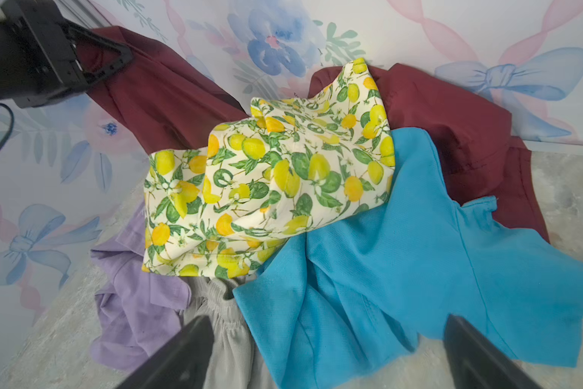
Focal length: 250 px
Question: How far must I translate sideways so my jaws align with the lilac cloth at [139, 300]? In cm, please. Number only. Use signs: + is right.
Answer: -25.3

Question: Along the approach vector, what's the offset from the TCP to the lilac cloth? In cm, please. Number only.
Answer: 18.2

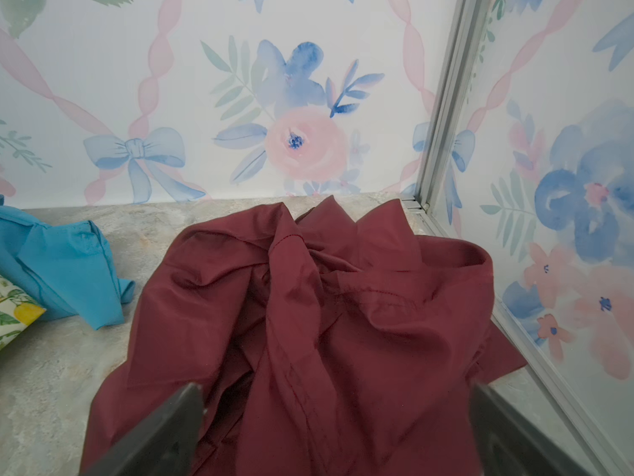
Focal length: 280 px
Question: How far must I translate sideways so my jaws align with the cloth at [363, 292]? In cm, please. Number only. Count right as positive.
Answer: 2.2

Question: Along the approach vector, what's the offset from the TCP to the cloth at [363, 292]? In cm, please. Number only.
Answer: 10.8

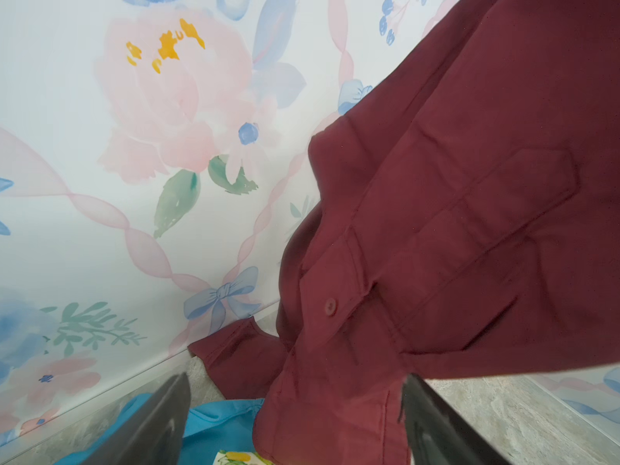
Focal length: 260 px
Question: How far must I translate sideways so my jaws align with the cloth at [219, 423]? In cm, please. Number only. Positive means right.
Answer: -8.7

Question: Along the approach vector, what's the offset from the TCP to the cloth at [219, 423]? In cm, please. Number only.
Answer: 12.2

